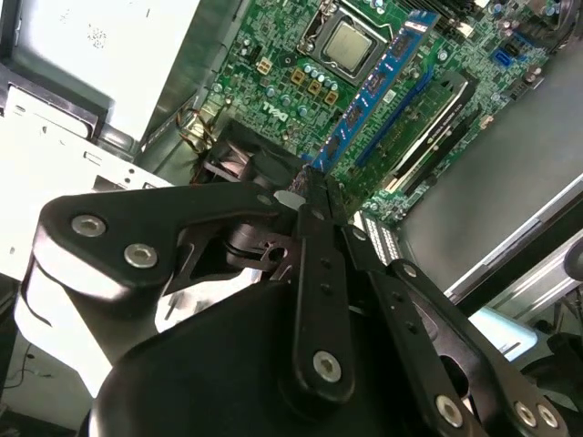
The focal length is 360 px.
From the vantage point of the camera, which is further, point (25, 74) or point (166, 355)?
point (25, 74)

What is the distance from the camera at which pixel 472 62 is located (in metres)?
0.32

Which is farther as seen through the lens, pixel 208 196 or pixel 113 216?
pixel 208 196

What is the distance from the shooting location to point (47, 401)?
2.01 m

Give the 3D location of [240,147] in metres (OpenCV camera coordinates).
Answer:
(-0.040, -0.054, 0.290)

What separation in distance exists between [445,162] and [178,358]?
1.190ft

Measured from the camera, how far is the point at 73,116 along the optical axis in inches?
7.95

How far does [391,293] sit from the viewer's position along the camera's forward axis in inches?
3.84

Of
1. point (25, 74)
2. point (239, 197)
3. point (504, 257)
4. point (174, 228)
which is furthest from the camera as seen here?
point (504, 257)

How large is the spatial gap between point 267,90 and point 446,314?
0.912ft

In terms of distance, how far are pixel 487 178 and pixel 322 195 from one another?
228mm

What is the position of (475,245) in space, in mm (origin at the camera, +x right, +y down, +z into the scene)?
(141, 23, 274)

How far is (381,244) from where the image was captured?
1.188ft

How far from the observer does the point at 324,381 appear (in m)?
0.06

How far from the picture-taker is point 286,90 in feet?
1.11

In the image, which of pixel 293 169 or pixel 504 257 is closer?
pixel 504 257

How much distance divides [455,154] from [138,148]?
0.975 ft

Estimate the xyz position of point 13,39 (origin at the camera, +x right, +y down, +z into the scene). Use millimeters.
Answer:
(-147, -94, 190)

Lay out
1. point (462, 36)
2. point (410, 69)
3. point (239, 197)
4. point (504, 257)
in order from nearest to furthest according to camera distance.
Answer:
point (239, 197)
point (504, 257)
point (462, 36)
point (410, 69)

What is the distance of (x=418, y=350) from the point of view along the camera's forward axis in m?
0.08

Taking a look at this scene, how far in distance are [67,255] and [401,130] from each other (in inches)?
11.52

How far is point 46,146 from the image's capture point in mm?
209

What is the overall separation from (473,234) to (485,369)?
21.6 cm
